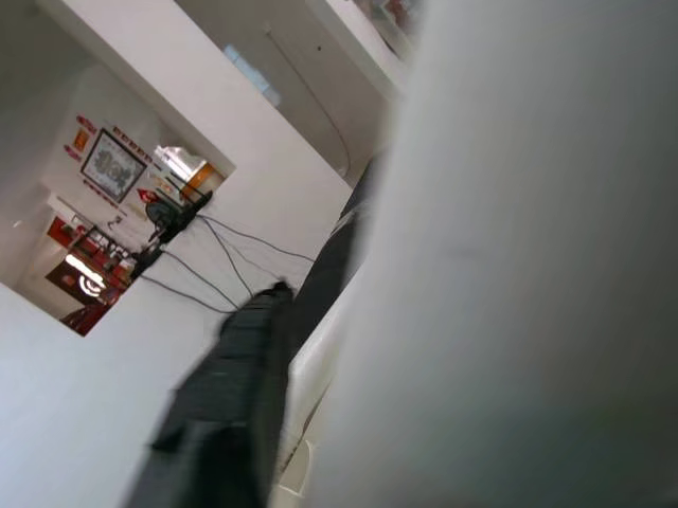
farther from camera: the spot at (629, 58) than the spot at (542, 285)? yes
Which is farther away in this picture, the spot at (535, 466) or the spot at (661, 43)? The spot at (661, 43) is further.
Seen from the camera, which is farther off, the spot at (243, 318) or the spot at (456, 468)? The spot at (243, 318) lies farther out.
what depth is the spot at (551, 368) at Roughly 5 centimeters.
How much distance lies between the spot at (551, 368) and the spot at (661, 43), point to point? My estimate is 6 centimeters.
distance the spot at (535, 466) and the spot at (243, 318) ~5 centimeters
